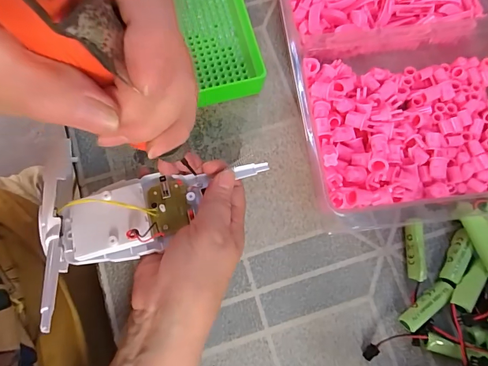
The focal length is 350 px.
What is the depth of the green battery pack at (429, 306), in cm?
28.5
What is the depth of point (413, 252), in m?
0.29
